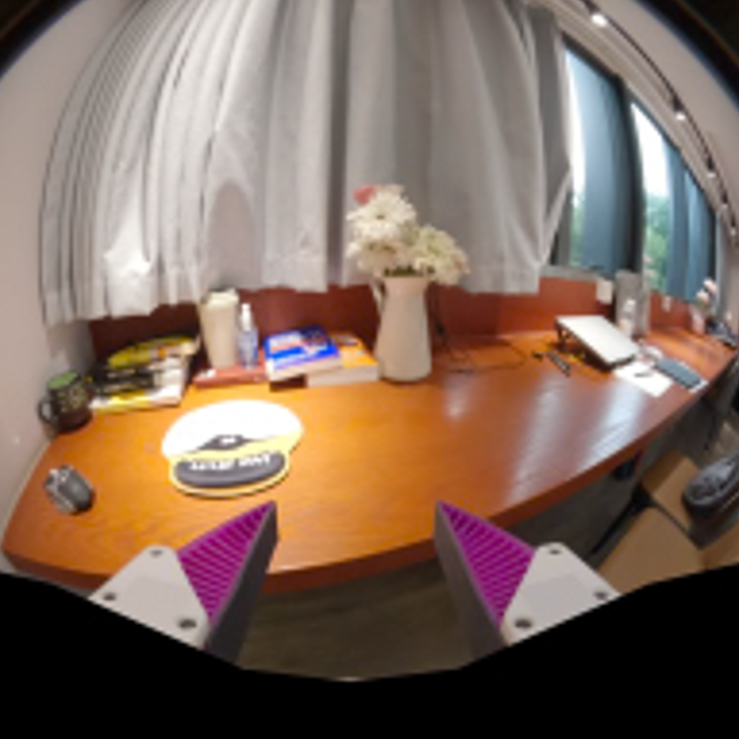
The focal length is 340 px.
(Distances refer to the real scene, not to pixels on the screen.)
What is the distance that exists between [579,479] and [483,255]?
0.548 m

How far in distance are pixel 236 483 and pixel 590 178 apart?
165.6 cm

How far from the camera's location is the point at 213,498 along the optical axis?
0.377m

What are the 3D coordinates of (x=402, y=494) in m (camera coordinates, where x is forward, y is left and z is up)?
(0.408, -0.043, -0.159)

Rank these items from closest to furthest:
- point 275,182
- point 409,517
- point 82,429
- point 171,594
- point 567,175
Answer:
1. point 171,594
2. point 409,517
3. point 82,429
4. point 275,182
5. point 567,175

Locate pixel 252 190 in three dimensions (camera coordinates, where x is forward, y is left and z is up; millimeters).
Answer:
(575, 229, 360)

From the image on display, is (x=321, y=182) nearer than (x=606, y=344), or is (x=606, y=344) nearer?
(x=321, y=182)

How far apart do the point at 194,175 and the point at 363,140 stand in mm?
354

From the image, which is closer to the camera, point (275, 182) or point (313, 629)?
point (275, 182)

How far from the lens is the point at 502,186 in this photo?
27.80 inches

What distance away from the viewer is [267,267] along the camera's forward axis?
0.723m

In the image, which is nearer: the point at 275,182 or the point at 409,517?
the point at 409,517

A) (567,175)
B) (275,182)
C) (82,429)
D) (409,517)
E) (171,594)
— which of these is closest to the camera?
(171,594)

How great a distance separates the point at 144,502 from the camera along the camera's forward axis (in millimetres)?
348

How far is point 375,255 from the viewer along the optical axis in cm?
60.2

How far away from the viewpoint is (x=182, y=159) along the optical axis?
45.3 centimetres

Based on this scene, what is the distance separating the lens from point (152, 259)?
472 millimetres

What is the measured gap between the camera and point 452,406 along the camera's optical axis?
61.9 cm

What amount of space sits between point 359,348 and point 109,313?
54.3cm

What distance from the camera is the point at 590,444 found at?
0.496m

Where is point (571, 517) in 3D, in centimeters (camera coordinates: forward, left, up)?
(118.9, -91.3, -64.9)

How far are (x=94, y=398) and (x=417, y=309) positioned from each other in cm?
72.2

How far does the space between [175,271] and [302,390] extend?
341 mm
